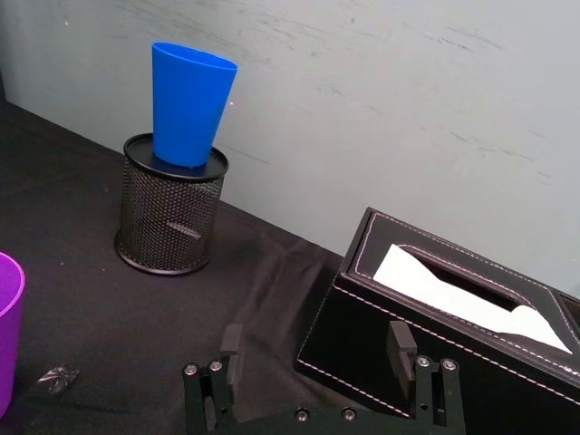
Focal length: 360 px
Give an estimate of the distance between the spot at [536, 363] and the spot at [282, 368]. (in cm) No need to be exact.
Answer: 16
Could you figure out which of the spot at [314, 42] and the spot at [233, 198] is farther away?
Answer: spot at [233, 198]
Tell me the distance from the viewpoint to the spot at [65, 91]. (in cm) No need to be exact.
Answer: 83
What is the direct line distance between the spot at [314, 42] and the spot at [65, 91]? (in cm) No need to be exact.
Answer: 60
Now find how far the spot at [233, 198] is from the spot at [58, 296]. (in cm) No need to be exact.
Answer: 56
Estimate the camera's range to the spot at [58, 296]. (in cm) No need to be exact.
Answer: 26
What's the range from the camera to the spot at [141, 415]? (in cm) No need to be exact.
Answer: 21
